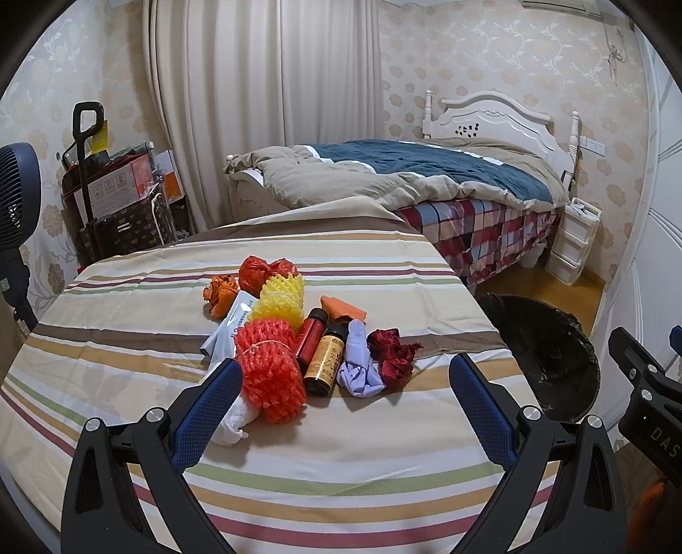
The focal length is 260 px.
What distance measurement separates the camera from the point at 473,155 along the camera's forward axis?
151.4 centimetres

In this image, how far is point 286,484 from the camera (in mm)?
140

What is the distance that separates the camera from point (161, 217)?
103.3cm

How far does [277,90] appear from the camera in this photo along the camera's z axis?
1560 millimetres

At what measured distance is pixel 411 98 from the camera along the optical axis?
2.181 m

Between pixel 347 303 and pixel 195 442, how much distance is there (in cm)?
23.1

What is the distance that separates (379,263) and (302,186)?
388 mm

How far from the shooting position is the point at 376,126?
7.490 ft

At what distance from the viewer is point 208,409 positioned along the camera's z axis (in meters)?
0.077

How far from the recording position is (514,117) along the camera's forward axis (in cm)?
146.3

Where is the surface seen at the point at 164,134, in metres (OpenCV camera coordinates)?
(-1.283, -1.095, 1.324)

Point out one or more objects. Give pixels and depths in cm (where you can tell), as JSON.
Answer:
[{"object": "dark red wrapper", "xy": [392, 354], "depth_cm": 21.9}, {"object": "blue-white packet", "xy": [230, 328]}, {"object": "striped table", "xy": [341, 448], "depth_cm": 16.5}, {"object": "lilac glove", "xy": [358, 362], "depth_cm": 20.9}, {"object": "orange foam net", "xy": [271, 375]}, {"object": "yellow foam net", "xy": [279, 301]}]

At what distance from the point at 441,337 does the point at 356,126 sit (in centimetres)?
248.0

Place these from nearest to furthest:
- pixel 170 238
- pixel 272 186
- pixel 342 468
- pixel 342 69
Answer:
pixel 342 468, pixel 272 186, pixel 170 238, pixel 342 69

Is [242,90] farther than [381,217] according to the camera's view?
Yes

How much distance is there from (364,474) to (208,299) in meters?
0.250

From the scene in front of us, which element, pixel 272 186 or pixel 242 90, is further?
pixel 242 90

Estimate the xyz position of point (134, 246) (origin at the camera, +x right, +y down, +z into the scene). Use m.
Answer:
(-0.932, -0.179, 0.890)
